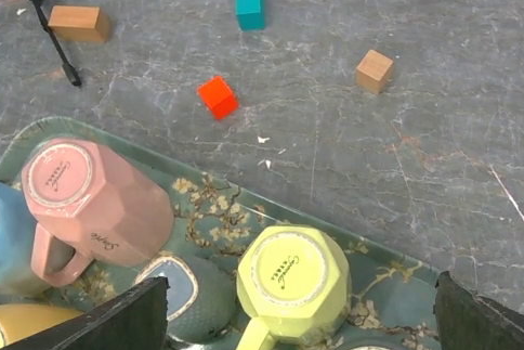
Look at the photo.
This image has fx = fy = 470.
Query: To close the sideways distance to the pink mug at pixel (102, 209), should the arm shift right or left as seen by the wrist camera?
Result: left
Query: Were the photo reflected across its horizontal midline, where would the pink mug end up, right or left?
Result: left
